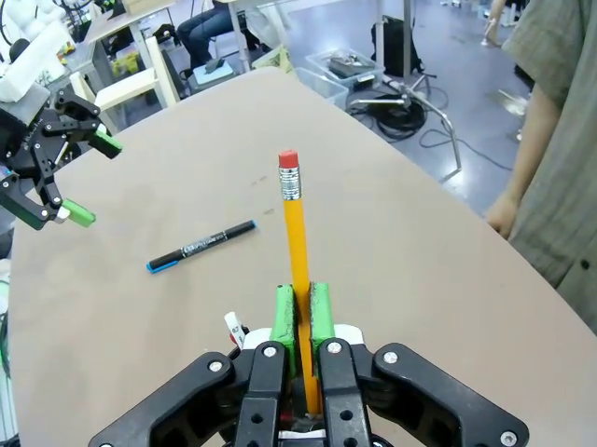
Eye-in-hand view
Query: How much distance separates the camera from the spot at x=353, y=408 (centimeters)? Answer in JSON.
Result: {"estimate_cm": 7.4}
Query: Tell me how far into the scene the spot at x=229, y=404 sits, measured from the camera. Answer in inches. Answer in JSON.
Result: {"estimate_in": 3.6}
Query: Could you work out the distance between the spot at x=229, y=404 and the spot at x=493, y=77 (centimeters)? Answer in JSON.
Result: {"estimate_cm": 284.8}
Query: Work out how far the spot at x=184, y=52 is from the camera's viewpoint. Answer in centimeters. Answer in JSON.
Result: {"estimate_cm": 299.3}
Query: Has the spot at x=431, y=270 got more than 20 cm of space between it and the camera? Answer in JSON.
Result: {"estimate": true}
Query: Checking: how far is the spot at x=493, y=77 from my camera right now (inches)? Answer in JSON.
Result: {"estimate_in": 84.2}
